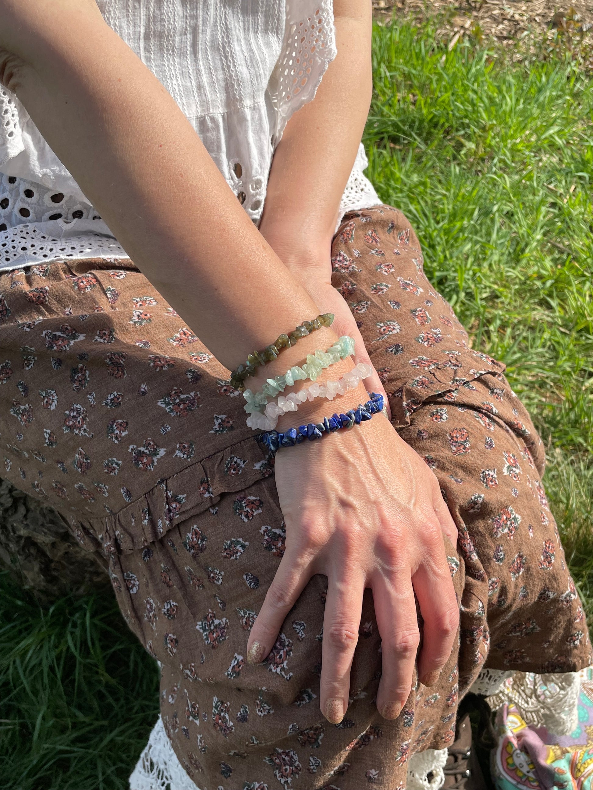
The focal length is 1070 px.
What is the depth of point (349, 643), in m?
0.520
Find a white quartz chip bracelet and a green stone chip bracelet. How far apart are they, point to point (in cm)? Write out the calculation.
White quartz chip bracelet: at (307, 395), depth ≈ 54.5 cm
Green stone chip bracelet: at (277, 349), depth ≈ 54.5 cm
Difference in the image plane ≈ 2.8 cm
Depth difference = 54.5 - 54.5 = 0.0 cm
Straight-line distance = √(difference in the image plane² + depth difference²) = √(2.8² + 0.0²) = 2.8 cm
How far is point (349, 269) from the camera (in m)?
0.713
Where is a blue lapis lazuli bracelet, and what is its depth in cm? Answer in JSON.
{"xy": [322, 427], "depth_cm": 54.8}
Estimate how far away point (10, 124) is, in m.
0.575
